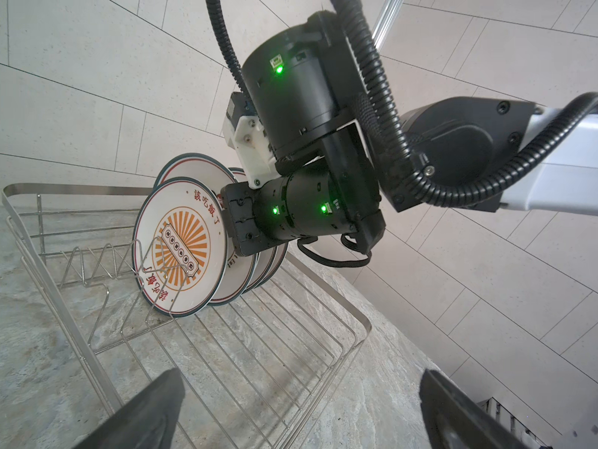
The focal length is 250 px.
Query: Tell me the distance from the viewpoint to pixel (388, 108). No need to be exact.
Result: 5in
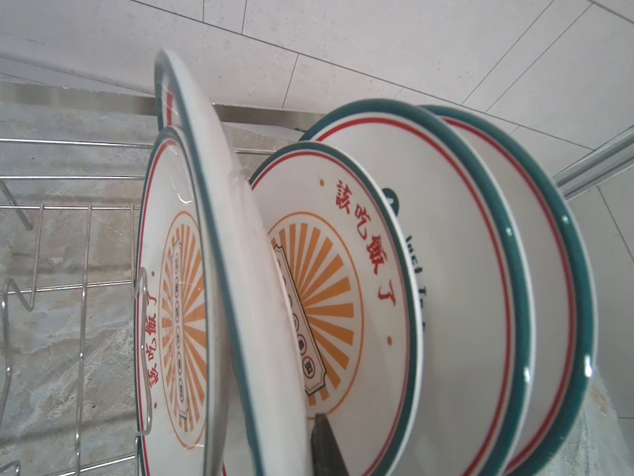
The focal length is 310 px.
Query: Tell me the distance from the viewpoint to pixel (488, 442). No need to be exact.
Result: 4in
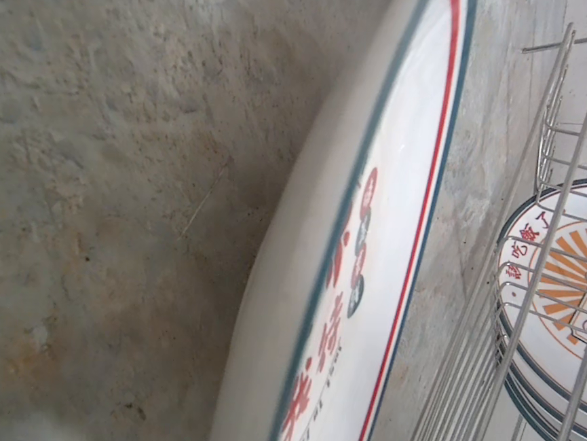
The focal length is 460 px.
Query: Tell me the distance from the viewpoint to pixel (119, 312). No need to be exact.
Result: 4in
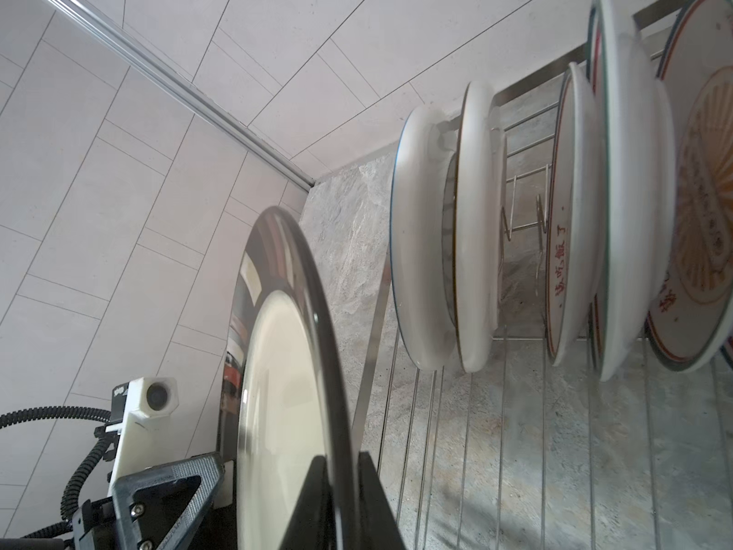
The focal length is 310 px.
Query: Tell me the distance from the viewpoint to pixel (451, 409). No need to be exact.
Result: 13in
